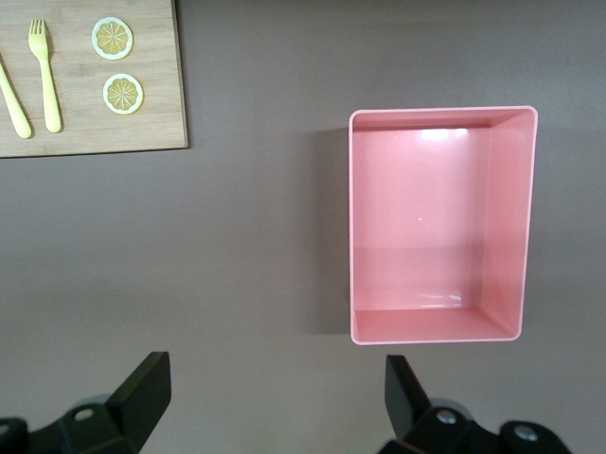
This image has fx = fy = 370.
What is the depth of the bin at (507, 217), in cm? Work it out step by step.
Actual size ≈ 32.6 cm
Edges: (443, 109), (443, 341)
Size in pixels = 341 − 109 = 232 px
Distance = focal length × actual size ÷ size in pixels = 370 × 32.6 ÷ 232 = 52.0 cm
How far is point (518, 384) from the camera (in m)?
0.640
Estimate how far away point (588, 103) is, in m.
0.560
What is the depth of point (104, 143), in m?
0.567
